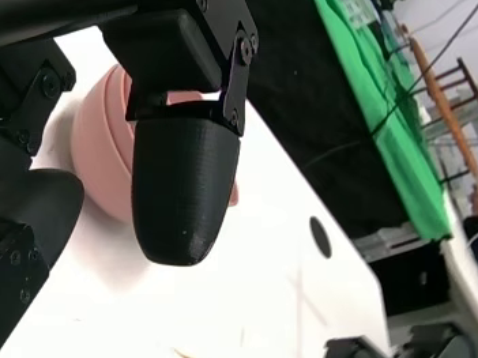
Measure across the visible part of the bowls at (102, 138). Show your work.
Real size ≈ 8.1 cm
Opposite edges: (102, 76), (102, 208)
Size in pixels = 208 - 76 = 132 px
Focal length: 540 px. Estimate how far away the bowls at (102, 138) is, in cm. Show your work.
Distance from the camera = focal length · real size / size in pixels = 540 · 8.1 / 132 = 33.1 cm
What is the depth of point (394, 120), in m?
1.103
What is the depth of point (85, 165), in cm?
33.1
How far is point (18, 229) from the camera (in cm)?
10.2
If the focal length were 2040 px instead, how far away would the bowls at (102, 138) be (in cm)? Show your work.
Distance from the camera = focal length · real size / size in pixels = 2040 · 8.1 / 132 = 125.2 cm
